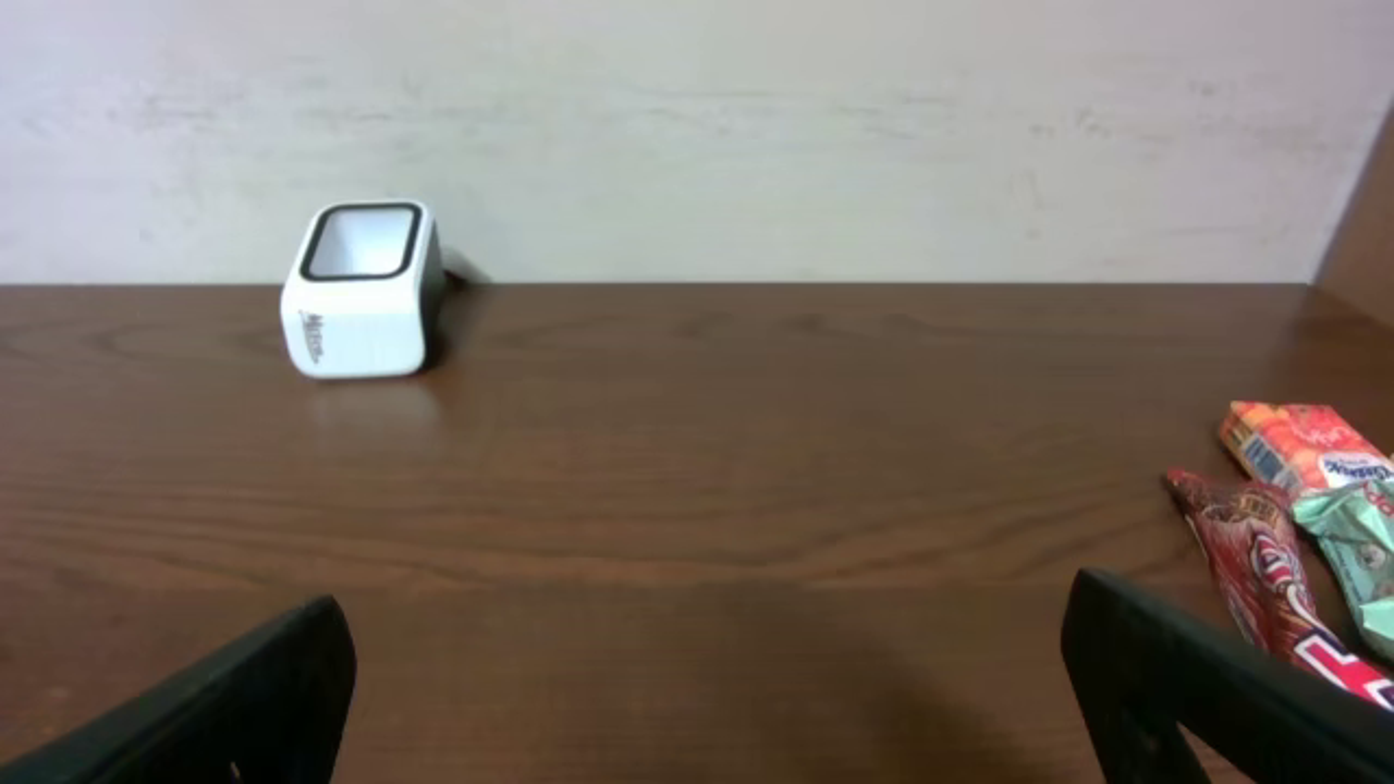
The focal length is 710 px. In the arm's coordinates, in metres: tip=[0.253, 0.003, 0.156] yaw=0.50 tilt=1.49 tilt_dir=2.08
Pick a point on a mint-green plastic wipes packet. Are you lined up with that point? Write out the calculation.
Mint-green plastic wipes packet: pixel (1347, 515)
Going straight down, the gripper lands: below the image
Error right in the image ≈ 0.305 m
Error up in the image ≈ 0.195 m
Image right, in the arm's axes = (cos(yaw), sin(yaw)) = (cos(0.50), sin(0.50)) = (0.878, 0.479)
Image up, in the arm's axes = (-sin(yaw), cos(yaw)) = (-0.479, 0.878)
Move = error right × image right + error up × image up = 0.305 × (0.878, 0.479) + 0.195 × (-0.479, 0.878) = (0.174, 0.317) m
Target = tip + move = (0.253, 0.003) + (0.174, 0.317) = (0.427, 0.320) m
Length of the move = √(0.174² + 0.317²) = 0.362 m
Lined up (within 0.02 m)? 0.362 ≥ 0.02, so no
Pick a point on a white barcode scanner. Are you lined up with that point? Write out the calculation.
White barcode scanner: pixel (364, 284)
Going straight down, the gripper lands: below the image
Error right in the image ≈ -0.215 m
Error up in the image ≈ 0.363 m
Image right, in the arm's axes = (cos(yaw), sin(yaw)) = (cos(0.50), sin(0.50)) = (0.878, 0.479)
Image up, in the arm's axes = (-sin(yaw), cos(yaw)) = (-0.479, 0.878)
Move = error right × image right + error up × image up = -0.215 × (0.878, 0.479) + 0.363 × (-0.479, 0.878) = (-0.363, 0.216) m
Target = tip + move = (0.253, 0.003) + (-0.363, 0.216) = (-0.110, 0.219) m
Length of the move = √((-0.363)² + 0.216²) = 0.422 m
Lined up (within 0.02 m)? 0.422 ≥ 0.02, so no
